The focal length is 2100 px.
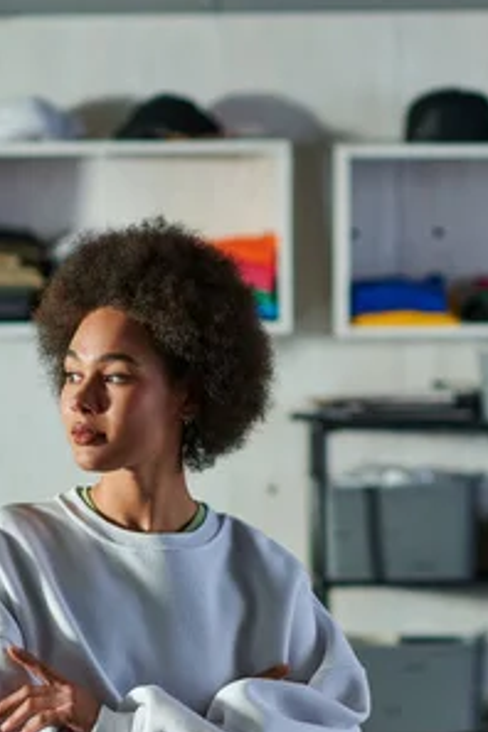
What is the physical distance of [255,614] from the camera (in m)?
2.13

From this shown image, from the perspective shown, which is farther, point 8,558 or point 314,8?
point 314,8

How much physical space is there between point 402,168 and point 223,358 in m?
3.62

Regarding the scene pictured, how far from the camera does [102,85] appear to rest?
5.75 m

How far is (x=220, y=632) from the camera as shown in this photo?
209 cm

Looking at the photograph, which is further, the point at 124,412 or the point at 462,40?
the point at 462,40

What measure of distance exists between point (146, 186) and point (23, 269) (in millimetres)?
462

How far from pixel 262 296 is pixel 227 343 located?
3.30m

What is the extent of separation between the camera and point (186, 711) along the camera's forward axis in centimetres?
198

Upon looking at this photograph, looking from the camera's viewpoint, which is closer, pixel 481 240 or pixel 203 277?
pixel 203 277

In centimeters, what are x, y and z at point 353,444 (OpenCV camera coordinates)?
(30, 21, 573)

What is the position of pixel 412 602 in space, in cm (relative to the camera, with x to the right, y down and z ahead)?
(46, 64, 571)

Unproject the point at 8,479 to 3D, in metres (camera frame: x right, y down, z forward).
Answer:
(-0.64, 0.31, 5.73)

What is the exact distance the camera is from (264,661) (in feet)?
6.94

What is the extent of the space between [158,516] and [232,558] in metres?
0.09

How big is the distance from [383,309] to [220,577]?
135 inches

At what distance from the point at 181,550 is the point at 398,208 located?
147 inches

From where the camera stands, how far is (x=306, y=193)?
227 inches

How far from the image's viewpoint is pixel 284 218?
5512mm

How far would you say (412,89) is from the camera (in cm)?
579

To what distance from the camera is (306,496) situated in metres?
5.72
